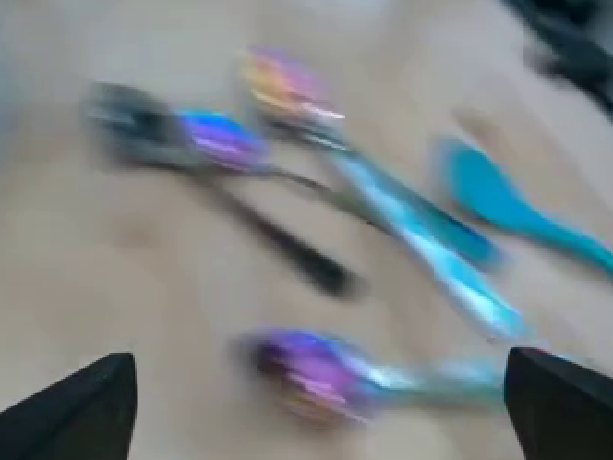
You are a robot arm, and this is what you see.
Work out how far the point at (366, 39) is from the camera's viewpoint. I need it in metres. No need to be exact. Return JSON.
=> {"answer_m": 0.40}
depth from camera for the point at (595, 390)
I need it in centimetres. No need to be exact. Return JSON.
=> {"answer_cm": 9}
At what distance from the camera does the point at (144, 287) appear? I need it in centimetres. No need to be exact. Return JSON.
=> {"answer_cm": 26}
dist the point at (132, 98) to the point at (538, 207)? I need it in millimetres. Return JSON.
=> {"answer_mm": 216}
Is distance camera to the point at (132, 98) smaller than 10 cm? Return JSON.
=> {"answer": false}
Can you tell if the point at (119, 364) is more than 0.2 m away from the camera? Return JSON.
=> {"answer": false}
